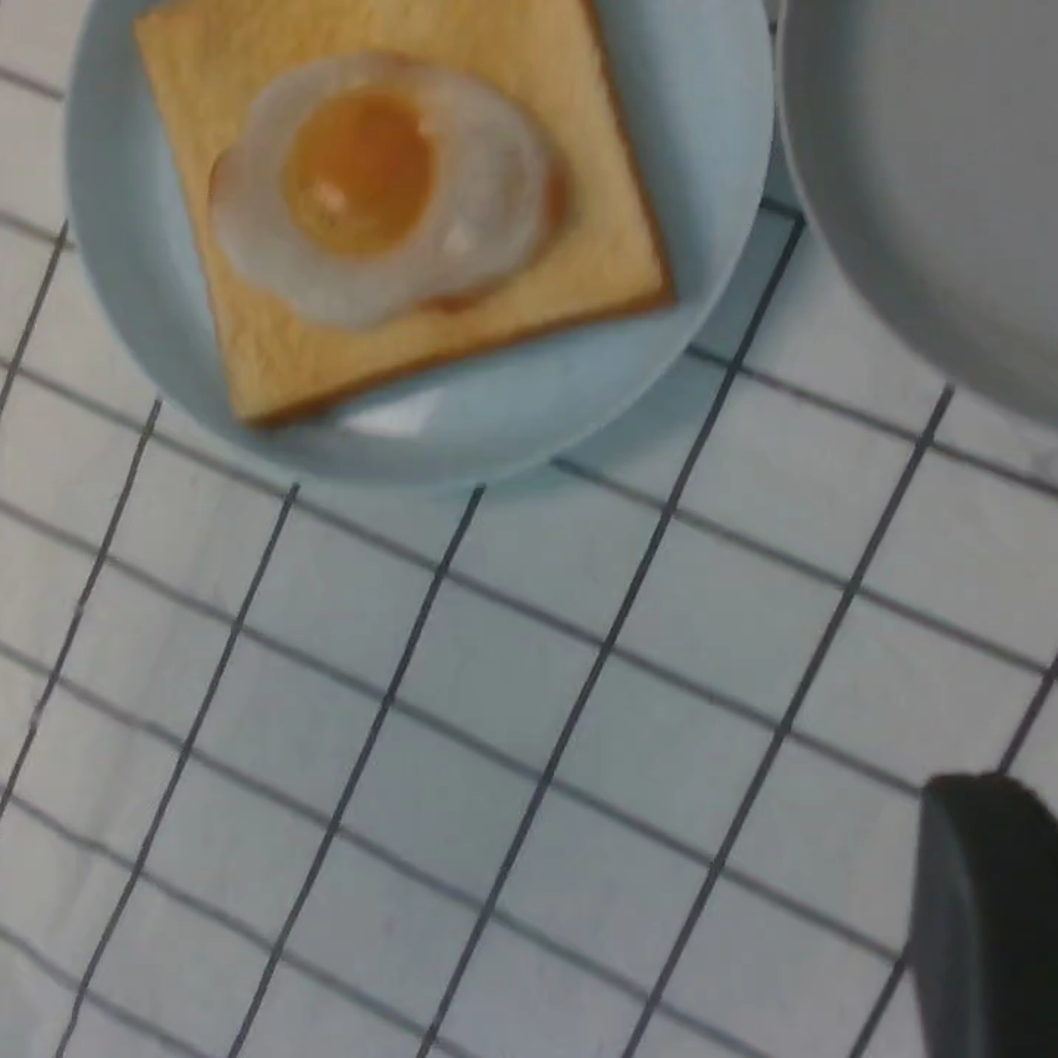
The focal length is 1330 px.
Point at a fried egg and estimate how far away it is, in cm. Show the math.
Location: (387, 174)
Edge pixels: (214, 233), (542, 134)
Size in the image = √((542 − 214)² + (233 − 134)²) = 343 px
Physical size ≈ 8.8 cm
Depth = focal length × physical size / size in the image = 1330 × 8.8 / 343 = 34.1 cm
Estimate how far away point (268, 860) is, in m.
0.373
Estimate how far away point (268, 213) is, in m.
0.333
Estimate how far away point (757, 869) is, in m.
0.098
